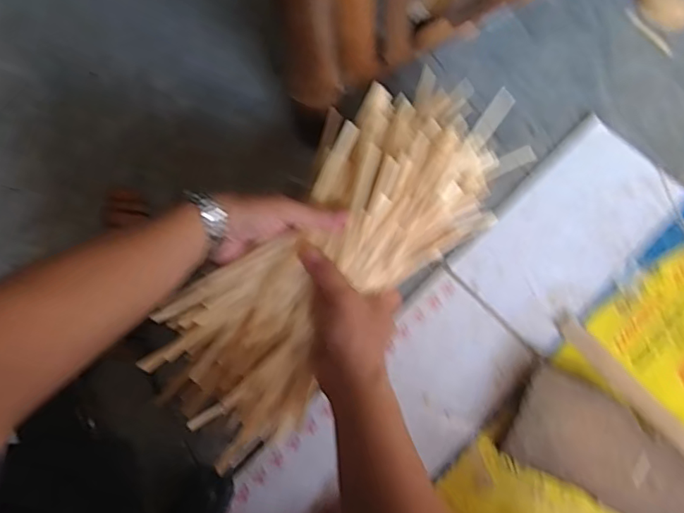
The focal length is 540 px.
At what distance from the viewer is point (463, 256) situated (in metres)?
0.629

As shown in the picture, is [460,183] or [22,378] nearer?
[22,378]

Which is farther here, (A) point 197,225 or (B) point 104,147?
(B) point 104,147

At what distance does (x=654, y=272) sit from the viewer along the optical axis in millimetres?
624

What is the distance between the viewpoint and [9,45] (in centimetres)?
71.3

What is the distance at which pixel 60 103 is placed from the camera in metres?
0.700

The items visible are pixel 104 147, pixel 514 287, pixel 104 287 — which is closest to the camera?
pixel 104 287

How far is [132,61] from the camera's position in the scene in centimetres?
72.4

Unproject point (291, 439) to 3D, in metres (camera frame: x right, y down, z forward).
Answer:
(-0.054, 0.196, 0.574)

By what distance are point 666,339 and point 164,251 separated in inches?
21.31

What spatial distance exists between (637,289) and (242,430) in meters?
0.467

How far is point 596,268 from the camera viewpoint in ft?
2.042

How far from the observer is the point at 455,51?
73.2cm

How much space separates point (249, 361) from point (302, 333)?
0.185ft

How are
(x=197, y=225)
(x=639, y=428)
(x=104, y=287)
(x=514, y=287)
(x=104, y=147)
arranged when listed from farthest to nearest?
1. (x=104, y=147)
2. (x=514, y=287)
3. (x=639, y=428)
4. (x=197, y=225)
5. (x=104, y=287)

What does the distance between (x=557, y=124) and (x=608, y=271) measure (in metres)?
0.197

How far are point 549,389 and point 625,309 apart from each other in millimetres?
141

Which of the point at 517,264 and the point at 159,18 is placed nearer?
the point at 517,264

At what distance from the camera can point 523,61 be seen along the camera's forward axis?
716 mm

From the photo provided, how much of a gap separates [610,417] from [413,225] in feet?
0.933

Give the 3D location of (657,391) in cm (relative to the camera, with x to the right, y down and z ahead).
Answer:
(34.8, 14.9, 59.2)

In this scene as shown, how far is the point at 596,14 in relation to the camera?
720 millimetres

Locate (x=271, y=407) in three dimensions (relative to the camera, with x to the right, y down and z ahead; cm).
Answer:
(-6.6, 14.0, 49.6)
